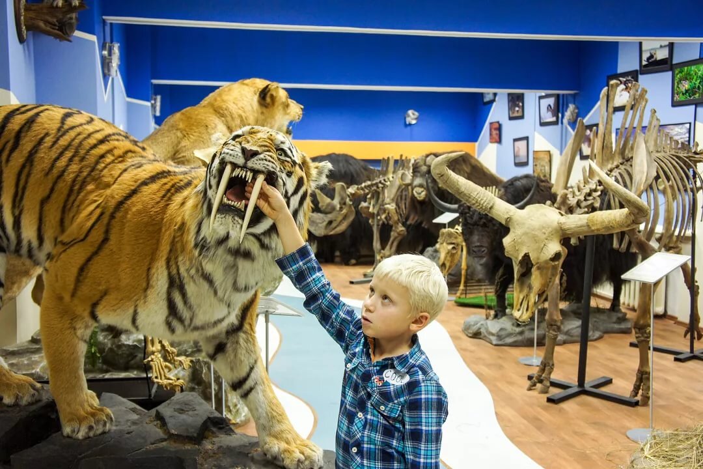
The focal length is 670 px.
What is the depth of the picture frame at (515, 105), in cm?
891.4
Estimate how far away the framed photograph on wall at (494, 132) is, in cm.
939.8
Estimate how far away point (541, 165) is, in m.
8.67
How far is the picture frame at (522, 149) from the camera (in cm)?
911.7
